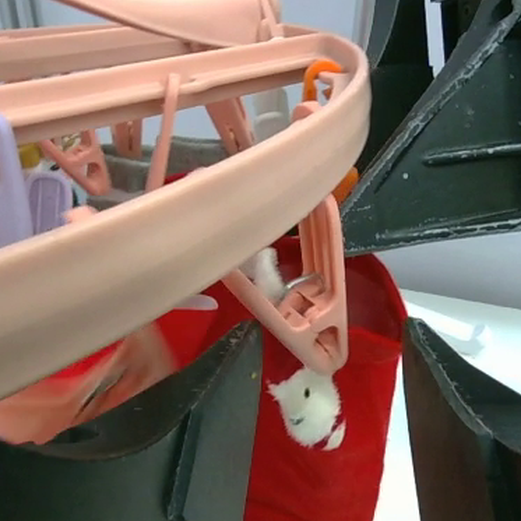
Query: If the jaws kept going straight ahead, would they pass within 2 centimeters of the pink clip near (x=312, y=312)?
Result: Yes
